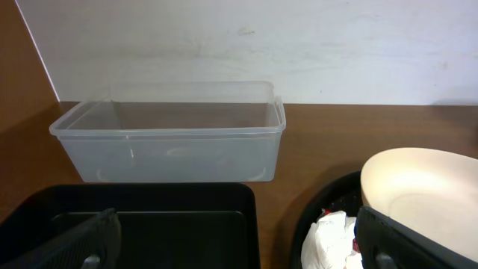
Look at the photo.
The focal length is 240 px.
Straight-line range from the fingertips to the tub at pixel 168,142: 23.4 cm.
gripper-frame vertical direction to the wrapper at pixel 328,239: Down.
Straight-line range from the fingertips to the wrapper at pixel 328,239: 15.9 cm.
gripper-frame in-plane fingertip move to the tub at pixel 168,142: Left 9.1 cm, down 7.2 cm.
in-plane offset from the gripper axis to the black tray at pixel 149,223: Left 11.0 cm, down 15.6 cm.
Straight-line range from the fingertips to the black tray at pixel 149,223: 24.1 cm.
